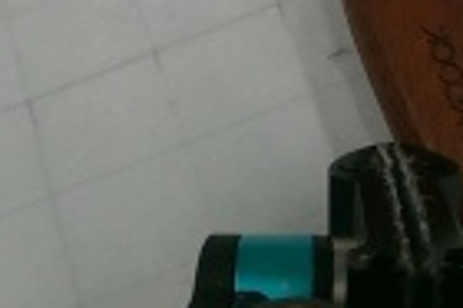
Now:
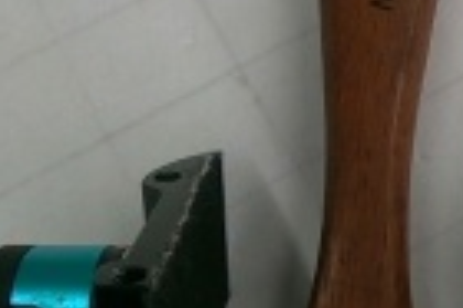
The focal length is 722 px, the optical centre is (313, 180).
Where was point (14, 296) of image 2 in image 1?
on the gripper
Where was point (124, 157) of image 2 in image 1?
out of view
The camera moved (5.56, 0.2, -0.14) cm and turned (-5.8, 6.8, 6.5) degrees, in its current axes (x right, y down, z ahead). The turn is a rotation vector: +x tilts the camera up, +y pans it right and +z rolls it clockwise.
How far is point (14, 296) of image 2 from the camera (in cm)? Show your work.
In image 1: it moves with the camera, so can't triangulate
Estimated depth ≈ 6.9 cm
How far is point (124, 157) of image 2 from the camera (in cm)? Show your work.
In image 1: out of view, so can't triangulate
Estimated depth ≈ 11.3 cm
